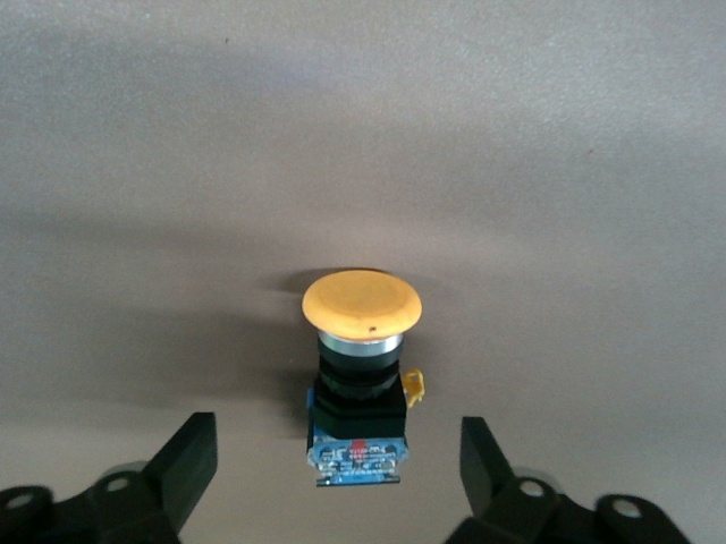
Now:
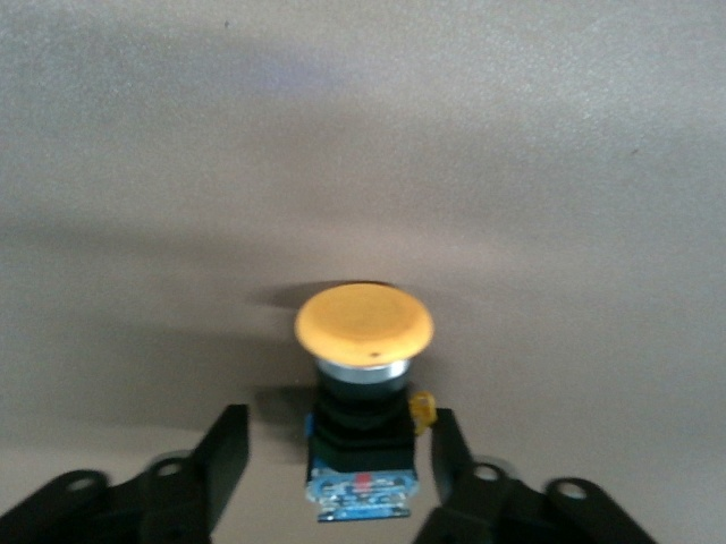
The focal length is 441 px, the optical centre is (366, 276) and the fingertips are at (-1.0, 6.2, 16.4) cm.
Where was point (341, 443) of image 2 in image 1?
[339, 412]
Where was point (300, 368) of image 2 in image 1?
[296, 351]
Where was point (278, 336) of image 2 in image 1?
[276, 319]
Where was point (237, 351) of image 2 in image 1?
[239, 334]
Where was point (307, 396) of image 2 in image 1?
[306, 375]
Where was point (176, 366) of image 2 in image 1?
[181, 348]
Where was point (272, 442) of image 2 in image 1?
[275, 418]
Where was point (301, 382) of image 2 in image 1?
[296, 364]
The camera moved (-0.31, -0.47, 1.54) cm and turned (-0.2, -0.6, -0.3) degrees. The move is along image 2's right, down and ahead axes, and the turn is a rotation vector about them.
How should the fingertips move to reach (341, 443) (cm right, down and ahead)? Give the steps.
In image 1: (339, 412)
Lens distortion: small
With the camera's turn undone = (339, 412) rotated by (0.2, 0.6, 0.3) degrees = (343, 410)
Disparity in y = 410 - 443 = -33 px
Pixels from centre = 410 - 276 = 134 px
Depth = (focal length * move down - pixels from centre * move ahead) / disparity = (441 * (-0.47) - 134 * 1.54) / (-33) = (-207.27 - 206.36) / (-33) = -413.63 / (-33) = 12.5 cm
Right of the camera = (x - centre x) * depth / focal length = (341 - 366) * 12.5 / 441 = -0.7 cm
Down from the camera = (y - centre y) * depth / focal length = (443 - 276) * 12.5 / 441 = 4.7 cm
From the fingertips = (right, down, depth) - fingertips = (-0.7, 4.7, 12.5) - (-1.0, 6.2, 16.4) = (0.3, -1.5, -3.9) cm
Would closing now pinch that exact spot? no
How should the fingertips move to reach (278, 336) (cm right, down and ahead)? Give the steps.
In image 1: (276, 319)
Lens distortion: small
With the camera's turn undone = (276, 319) rotated by (0.2, 0.6, 0.3) degrees = (281, 317)
Disparity in y = 317 - 336 = -19 px
Pixels from centre = 317 - 276 = 41 px
Depth = (focal length * move down - pixels from centre * move ahead) / disparity = (441 * (-0.47) - 41 * 1.54) / (-19) = (-207.27 - 63.14) / (-19) = -270.41 / (-19) = 14.2 cm
Right of the camera = (x - centre x) * depth / focal length = (278 - 366) * 14.2 / 441 = -2.8 cm
Down from the camera = (y - centre y) * depth / focal length = (336 - 276) * 14.2 / 441 = 1.9 cm
From the fingertips = (right, down, depth) - fingertips = (-2.8, 1.9, 14.2) - (-1.0, 6.2, 16.4) = (-1.8, -4.3, -2.2) cm
Would closing now pinch that exact spot? no
